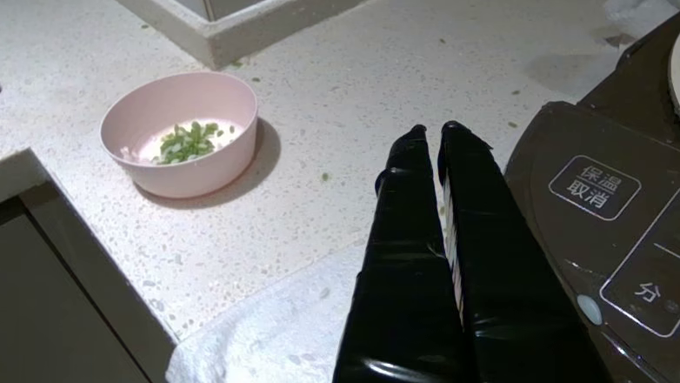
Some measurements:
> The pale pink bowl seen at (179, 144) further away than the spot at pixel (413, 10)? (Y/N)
N.
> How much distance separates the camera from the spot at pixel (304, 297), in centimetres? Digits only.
36.7
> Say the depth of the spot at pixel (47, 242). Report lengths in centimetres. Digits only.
59.4
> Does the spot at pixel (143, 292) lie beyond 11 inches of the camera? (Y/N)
Y.
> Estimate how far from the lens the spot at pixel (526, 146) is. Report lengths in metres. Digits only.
0.179
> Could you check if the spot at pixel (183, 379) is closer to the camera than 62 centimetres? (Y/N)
Y.
